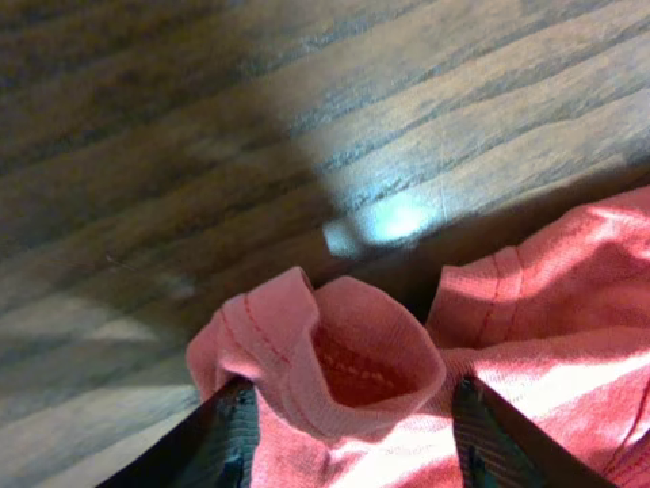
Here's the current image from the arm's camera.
pixel x=132, y=68 depth from viewpoint - 74mm
depth of pixel x=523, y=269 - 105mm
pixel x=10, y=309 depth estimate - 84mm
relative depth pixel x=641, y=267 wrt pixel x=203, y=77 - 33mm
pixel x=10, y=309 / pixel x=259, y=202 distance - 49mm
estimated 3D distance, pixel x=203, y=77 to pixel x=523, y=269 - 83mm
straight-line distance pixel x=641, y=267 to pixel x=132, y=68 - 127mm
